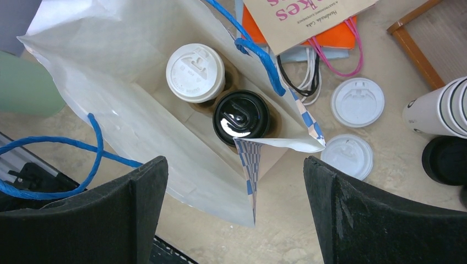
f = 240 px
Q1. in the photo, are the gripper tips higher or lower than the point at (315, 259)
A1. Higher

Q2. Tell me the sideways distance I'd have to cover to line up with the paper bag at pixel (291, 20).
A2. 9.9 cm right

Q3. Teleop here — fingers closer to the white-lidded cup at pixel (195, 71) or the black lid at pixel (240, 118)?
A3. The black lid

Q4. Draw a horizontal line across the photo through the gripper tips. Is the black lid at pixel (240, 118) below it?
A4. No

